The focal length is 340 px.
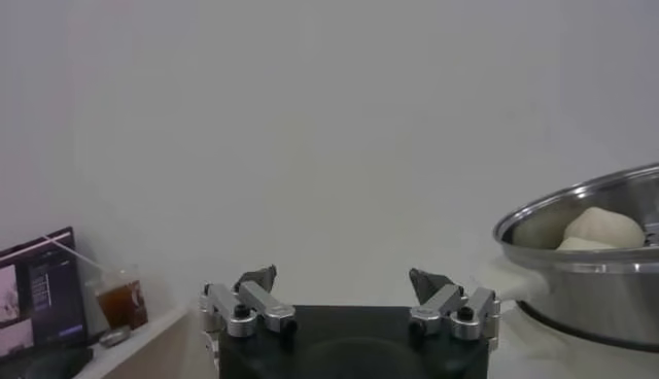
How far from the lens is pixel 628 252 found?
23.5cm

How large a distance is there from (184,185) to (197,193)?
0.032m

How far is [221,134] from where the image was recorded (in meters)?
0.713

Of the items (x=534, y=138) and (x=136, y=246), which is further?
(x=136, y=246)

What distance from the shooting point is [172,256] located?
0.745 metres

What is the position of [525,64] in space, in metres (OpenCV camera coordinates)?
(0.374, -0.243, 0.645)

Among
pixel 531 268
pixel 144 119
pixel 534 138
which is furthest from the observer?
pixel 144 119

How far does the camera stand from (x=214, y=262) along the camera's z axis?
0.735 meters

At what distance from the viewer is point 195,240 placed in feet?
2.417

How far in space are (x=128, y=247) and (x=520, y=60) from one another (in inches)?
35.75

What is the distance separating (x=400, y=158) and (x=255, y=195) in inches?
12.14

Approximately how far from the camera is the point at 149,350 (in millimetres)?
745

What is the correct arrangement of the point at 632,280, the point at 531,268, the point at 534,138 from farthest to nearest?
the point at 534,138
the point at 531,268
the point at 632,280

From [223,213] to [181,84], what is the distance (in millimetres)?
286

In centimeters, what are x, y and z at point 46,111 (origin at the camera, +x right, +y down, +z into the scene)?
(-63.3, -17.6, 74.7)

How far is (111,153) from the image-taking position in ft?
2.429

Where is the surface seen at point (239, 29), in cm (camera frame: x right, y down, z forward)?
(-18.9, -33.2, 69.3)

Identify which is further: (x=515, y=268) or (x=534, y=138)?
(x=534, y=138)

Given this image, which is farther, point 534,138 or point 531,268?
point 534,138

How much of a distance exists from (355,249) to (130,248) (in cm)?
50.4

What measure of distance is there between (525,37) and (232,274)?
75.9 cm

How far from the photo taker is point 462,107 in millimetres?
662

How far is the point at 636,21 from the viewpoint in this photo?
0.618 metres
